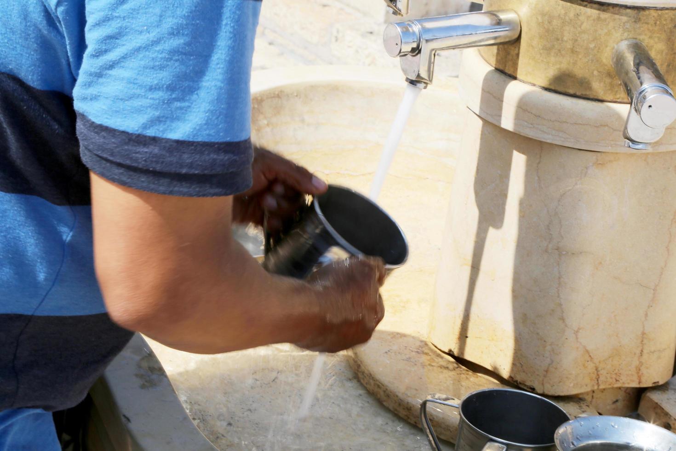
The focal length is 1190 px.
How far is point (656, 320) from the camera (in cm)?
163.1
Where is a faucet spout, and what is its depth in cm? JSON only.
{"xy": [444, 38], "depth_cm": 147.5}
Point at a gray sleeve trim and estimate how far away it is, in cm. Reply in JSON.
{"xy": [165, 161], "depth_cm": 97.9}
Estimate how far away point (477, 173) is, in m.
1.638
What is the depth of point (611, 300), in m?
1.596
